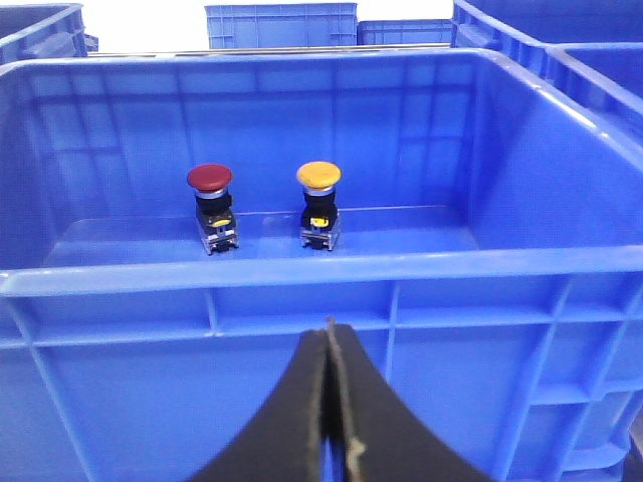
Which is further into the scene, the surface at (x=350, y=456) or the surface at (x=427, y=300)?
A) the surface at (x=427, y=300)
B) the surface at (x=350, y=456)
A)

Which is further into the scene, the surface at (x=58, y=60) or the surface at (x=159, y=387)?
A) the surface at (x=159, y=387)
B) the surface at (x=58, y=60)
B)

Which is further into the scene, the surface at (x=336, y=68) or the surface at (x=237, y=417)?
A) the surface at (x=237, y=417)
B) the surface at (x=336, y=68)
B)

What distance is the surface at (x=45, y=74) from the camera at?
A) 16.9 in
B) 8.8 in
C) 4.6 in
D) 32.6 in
A)

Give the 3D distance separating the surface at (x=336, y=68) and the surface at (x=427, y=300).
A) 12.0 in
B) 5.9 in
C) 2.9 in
A)

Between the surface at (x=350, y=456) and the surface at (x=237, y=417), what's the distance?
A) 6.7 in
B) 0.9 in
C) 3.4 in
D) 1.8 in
A)

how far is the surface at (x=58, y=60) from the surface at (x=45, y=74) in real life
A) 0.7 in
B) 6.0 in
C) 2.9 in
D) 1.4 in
A)

